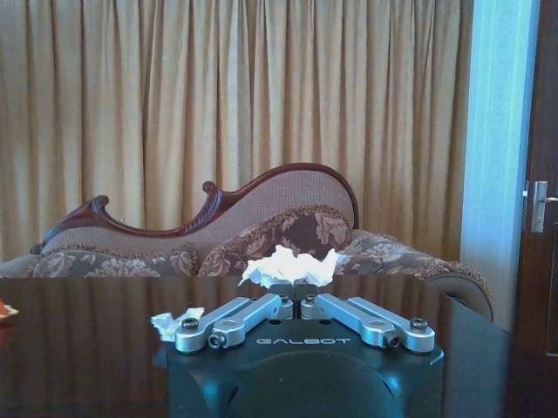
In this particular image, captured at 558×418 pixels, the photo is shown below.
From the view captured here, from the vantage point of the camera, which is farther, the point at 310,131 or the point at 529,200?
the point at 310,131

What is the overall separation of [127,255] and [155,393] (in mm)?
1434

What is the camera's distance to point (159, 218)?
234.2 centimetres

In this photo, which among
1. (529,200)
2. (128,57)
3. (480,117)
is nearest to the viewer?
(529,200)

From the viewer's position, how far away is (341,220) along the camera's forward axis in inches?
64.58

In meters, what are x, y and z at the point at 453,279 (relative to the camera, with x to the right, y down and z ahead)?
(0.544, 0.208, 1.037)

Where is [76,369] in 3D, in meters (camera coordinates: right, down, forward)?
(-0.201, 0.161, 0.341)

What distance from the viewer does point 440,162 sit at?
2497mm

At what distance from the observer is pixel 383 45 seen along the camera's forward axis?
238.6 cm

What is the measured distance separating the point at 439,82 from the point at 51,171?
2.758 metres

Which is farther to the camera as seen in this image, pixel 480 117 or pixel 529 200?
pixel 480 117

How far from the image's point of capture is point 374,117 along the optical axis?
7.944 ft

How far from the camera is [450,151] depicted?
2.487 meters

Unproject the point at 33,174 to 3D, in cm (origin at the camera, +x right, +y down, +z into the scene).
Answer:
(-159.0, -24.1, 221.7)

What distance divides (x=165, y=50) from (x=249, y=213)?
4.313 ft

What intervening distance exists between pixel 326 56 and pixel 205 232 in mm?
1502

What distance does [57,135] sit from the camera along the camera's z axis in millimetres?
2200

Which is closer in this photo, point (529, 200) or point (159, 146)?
point (529, 200)

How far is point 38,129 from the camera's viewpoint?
7.148 ft

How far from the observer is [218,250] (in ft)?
5.169

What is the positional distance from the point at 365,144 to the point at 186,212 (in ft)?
4.416

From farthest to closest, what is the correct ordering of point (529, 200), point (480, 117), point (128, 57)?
point (128, 57) → point (480, 117) → point (529, 200)

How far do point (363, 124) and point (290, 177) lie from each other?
88.8 cm
